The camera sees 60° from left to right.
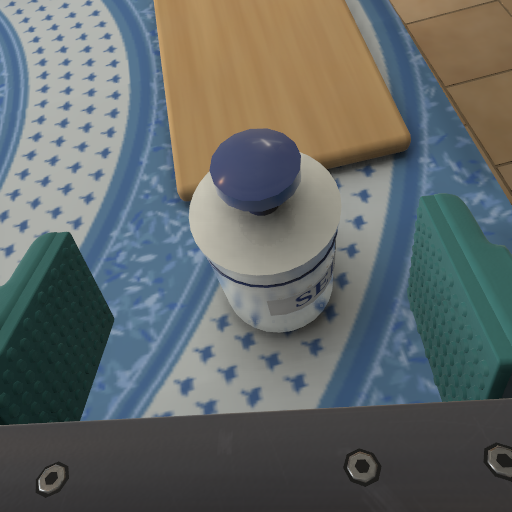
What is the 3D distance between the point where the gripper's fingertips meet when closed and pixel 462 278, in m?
0.06

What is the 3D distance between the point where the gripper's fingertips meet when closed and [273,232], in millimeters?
78

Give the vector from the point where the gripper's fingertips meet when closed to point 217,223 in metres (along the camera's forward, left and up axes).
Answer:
(0.083, 0.016, 0.018)

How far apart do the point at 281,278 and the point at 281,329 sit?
0.07m

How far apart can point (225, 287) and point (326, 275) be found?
56mm

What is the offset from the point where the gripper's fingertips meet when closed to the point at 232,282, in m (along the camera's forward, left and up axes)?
(0.095, 0.010, -0.011)

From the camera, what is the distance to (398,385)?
260 mm

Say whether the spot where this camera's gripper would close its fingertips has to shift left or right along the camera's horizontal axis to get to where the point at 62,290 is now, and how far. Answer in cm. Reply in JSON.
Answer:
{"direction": "left", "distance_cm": 4.9}

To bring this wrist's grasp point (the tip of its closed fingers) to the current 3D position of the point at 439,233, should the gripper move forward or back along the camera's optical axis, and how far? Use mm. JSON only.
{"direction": "back", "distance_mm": 30}

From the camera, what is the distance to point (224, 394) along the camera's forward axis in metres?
0.27

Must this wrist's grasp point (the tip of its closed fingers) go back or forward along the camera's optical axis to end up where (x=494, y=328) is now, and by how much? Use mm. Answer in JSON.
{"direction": "back", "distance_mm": 51}

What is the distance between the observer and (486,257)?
0.305 feet

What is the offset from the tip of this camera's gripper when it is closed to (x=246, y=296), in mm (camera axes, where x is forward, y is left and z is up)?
(104, 3, -19)

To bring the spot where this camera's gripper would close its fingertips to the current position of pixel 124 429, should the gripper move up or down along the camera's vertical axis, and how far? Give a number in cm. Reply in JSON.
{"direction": "down", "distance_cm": 2.4}

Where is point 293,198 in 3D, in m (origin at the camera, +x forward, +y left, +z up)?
(0.214, -0.018, 0.028)

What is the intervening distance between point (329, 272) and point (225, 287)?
2.30 inches

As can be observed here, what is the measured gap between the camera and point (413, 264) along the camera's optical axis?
0.409ft

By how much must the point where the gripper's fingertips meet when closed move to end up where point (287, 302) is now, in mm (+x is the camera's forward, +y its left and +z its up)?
(106, -19, -22)

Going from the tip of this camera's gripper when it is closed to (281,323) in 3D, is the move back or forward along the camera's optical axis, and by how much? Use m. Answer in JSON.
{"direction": "forward", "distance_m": 0.134}

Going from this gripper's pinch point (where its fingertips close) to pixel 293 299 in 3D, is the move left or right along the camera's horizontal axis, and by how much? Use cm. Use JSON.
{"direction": "right", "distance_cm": 2.2}
